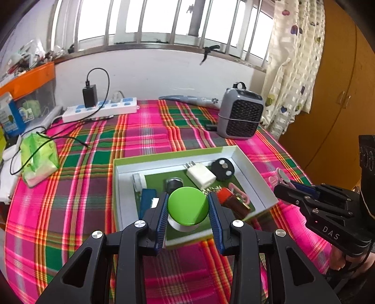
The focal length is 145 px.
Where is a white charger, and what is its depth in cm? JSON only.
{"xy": [201, 176], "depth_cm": 23.1}
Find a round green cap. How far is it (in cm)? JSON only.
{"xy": [187, 206], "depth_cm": 10.8}
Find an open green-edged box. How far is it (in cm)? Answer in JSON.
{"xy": [246, 163], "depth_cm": 26.7}
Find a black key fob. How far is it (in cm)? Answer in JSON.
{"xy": [222, 169], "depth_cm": 25.7}
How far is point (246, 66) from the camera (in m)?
0.610
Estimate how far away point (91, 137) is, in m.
0.290
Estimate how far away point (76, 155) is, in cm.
24.0
